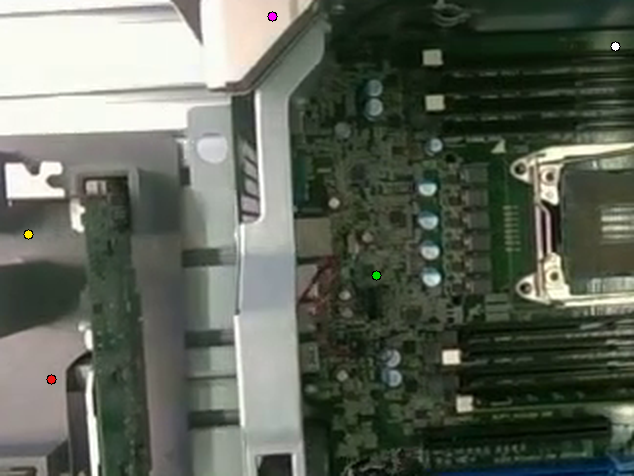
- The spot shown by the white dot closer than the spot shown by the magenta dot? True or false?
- false
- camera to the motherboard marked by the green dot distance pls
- Roughly 359 mm from the viewpoint.
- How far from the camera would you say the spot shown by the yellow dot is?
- Estimated at 376 mm.
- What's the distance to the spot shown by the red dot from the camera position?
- Maybe 377 mm.
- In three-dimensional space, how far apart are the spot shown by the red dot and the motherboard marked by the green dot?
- That's roughly 165 mm.
